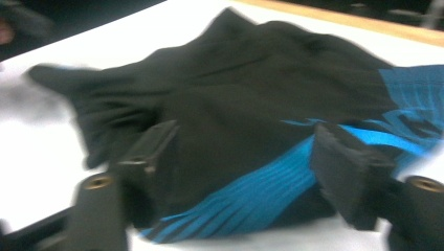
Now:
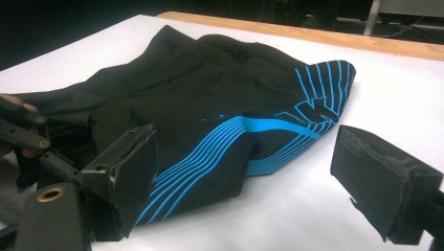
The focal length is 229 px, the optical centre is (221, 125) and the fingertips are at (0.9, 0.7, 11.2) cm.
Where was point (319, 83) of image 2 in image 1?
[414, 89]
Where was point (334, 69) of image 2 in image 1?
[434, 75]
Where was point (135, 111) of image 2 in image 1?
[204, 101]
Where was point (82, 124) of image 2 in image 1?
[146, 110]
